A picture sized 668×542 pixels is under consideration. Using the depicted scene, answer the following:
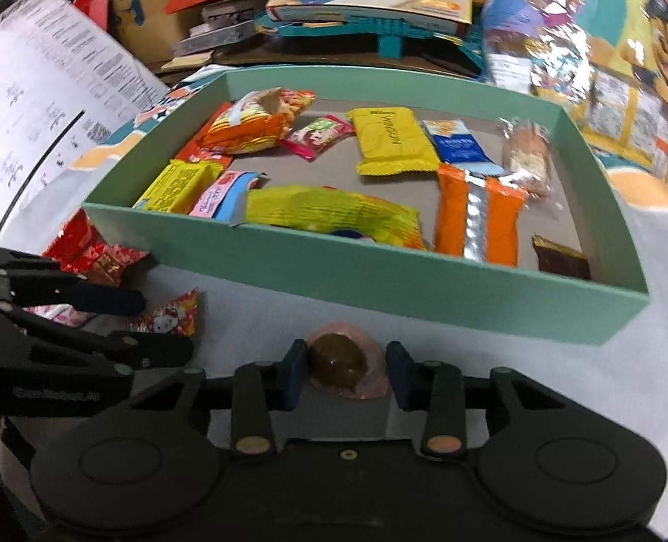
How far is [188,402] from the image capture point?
7.0 centimetres

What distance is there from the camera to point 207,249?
0.594 feet

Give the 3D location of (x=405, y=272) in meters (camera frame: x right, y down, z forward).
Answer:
(0.033, 0.001, 0.148)

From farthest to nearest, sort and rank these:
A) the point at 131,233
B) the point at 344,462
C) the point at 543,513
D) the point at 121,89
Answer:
the point at 121,89, the point at 131,233, the point at 344,462, the point at 543,513

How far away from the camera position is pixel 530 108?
0.837 feet

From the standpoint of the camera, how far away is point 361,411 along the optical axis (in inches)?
5.88

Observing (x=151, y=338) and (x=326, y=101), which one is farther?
(x=326, y=101)

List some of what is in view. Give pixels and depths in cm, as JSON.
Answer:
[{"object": "green box", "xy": [423, 284], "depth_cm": 15.2}, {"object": "brown jelly cup", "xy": [337, 365], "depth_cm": 13.2}]

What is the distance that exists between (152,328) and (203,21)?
29.91 inches

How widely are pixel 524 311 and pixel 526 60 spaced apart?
13.25 inches

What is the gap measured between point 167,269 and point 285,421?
0.138 metres

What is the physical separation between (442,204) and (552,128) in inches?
7.48

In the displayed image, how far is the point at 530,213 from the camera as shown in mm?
222

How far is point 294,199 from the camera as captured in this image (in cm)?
16.7

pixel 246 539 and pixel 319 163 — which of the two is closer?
pixel 246 539

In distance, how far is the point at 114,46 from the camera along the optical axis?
477 millimetres

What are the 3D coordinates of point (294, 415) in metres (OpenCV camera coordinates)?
(-0.021, 0.073, 0.152)

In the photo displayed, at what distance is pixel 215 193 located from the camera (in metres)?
0.234
